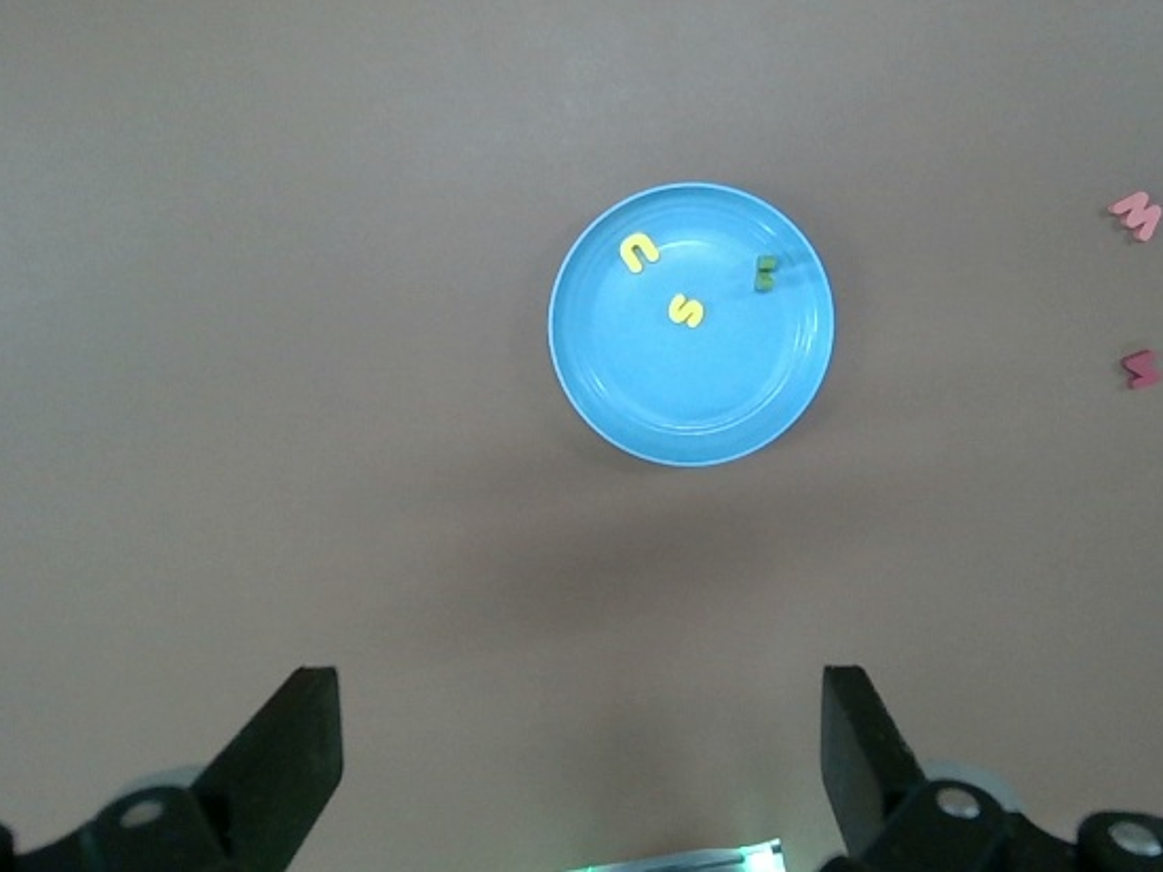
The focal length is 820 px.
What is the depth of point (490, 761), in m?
0.650
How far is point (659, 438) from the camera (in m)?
0.589
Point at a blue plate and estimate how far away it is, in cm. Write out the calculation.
Location: (691, 431)
Opposite edges: (547, 324), (834, 324)
Size in the image = 834 - 547 = 287 px
Real size ~ 19.8 cm
Distance from the camera = focal length * real size / size in the image = 820 * 19.8 / 287 = 56.6 cm
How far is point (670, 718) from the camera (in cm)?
64.2
